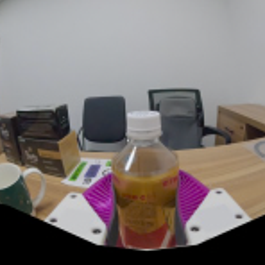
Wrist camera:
Is the wooden tabletop @ [242, 165] set back farther from the camera than the surface at [158, 151]?
Answer:
yes
The surface at [199, 31] farther than the surface at [36, 138] by? Use centimeters. Number only.
Answer:
97
distance camera the surface at [56, 40]
Use centimeters. Number only.
Answer:
134
Is the surface at [169, 124] less than 50 cm out from the lens?
Answer:
no
What's the camera's distance to the surface at [36, 15]? Use centimeters. Number only.
Answer:
121
